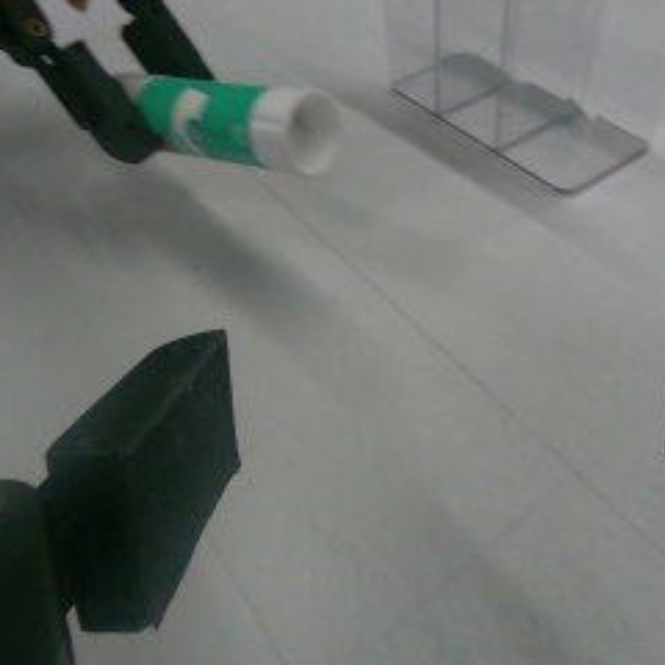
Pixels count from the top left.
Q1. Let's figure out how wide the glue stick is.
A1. 0.9 in

